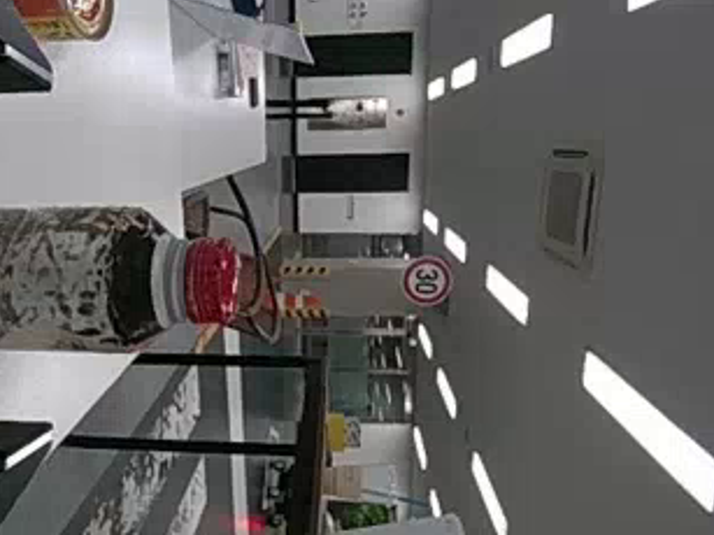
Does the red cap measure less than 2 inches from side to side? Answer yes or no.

Yes

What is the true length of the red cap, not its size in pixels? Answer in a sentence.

I make the red cap about 1.5 inches.

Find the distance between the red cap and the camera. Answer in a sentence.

That's 8.5 inches.

